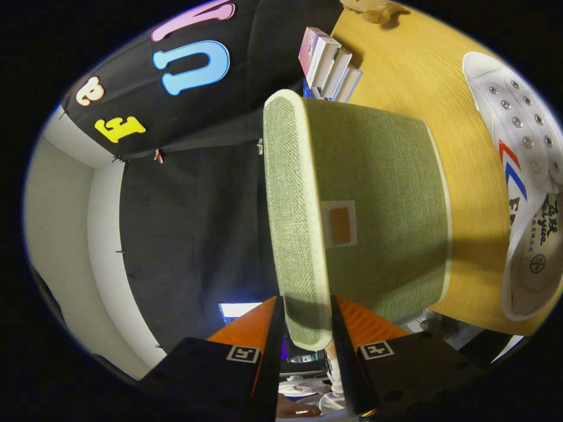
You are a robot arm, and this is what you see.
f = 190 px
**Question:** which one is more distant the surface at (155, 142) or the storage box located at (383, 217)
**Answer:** the surface at (155, 142)

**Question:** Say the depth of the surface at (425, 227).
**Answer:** 149 millimetres

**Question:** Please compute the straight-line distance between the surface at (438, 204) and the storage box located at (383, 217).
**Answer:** 84 millimetres

